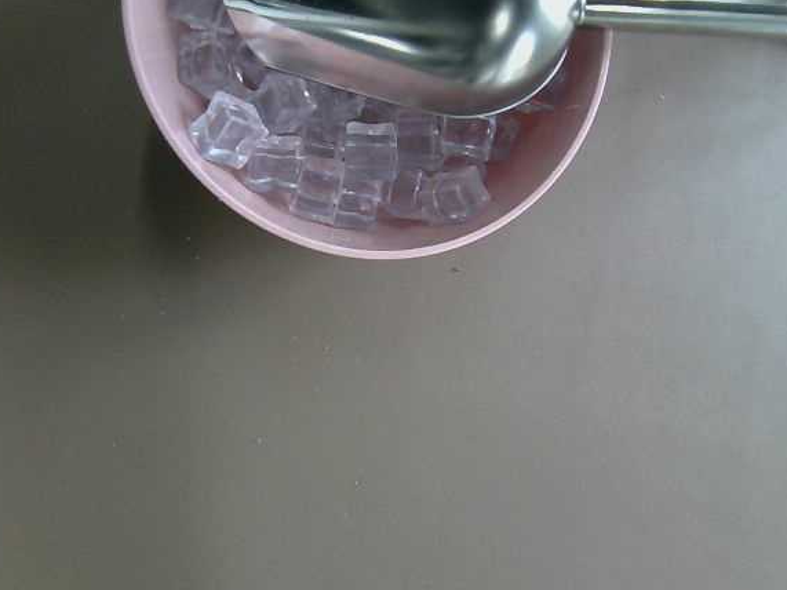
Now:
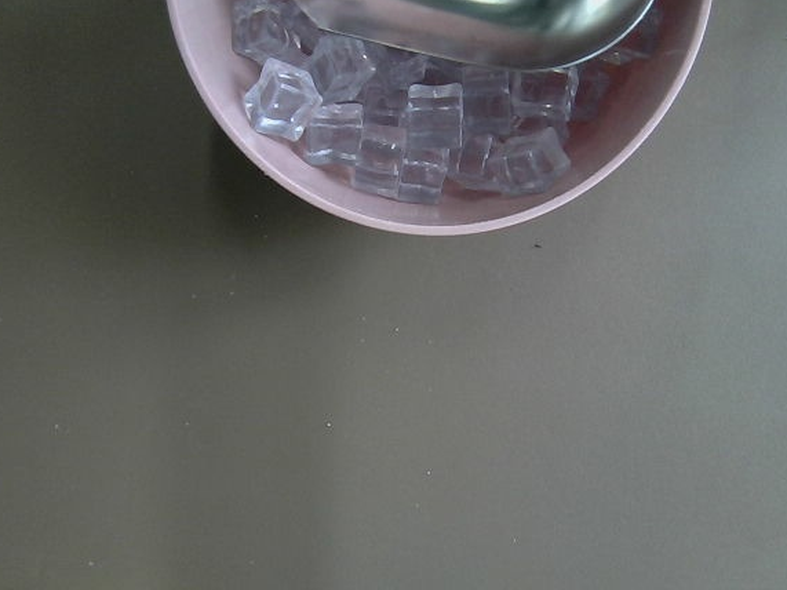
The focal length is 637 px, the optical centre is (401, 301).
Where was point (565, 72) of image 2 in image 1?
[487, 119]
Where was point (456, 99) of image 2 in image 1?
[391, 137]
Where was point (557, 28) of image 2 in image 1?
[482, 82]
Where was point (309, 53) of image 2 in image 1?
[254, 87]
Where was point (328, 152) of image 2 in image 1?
[269, 180]
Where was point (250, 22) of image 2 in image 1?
[194, 55]
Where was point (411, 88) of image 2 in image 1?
[349, 125]
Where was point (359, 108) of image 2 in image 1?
[298, 140]
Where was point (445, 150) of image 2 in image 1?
[379, 182]
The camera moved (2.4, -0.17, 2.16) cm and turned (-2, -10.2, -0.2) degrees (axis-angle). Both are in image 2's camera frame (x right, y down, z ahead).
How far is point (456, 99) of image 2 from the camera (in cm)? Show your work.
In image 1: (391, 137)
Lens distortion: small
Corrected for the turn = (391, 137) rotated by (2, 10.2, 0.2) degrees = (506, 111)
Parallax in x = 506 − 456 = 50 px
Pixels from centre = 506 − 401 = 105 px
Depth = (focal length × move right − pixels from centre × move ahead) / parallax = (637 × 2.4 − 105 × 2.16) / 50 = (1528.8 − 226.8) / 50 = 1302 / 50 = 26.0 cm
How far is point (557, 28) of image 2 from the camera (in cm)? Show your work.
In image 1: (482, 82)
Lens distortion: small
Corrected for the turn = (482, 82) rotated by (2, 10.2, 0.2) degrees = (604, 48)
Parallax in x = 604 − 557 = 47 px
Pixels from centre = 604 − 401 = 203 px
Depth = (focal length × move right − pixels from centre × move ahead) / parallax = (637 × 2.4 − 203 × 2.16) / 47 = (1528.8 − 438.48) / 47 = 1090.32 / 47 = 23.2 cm
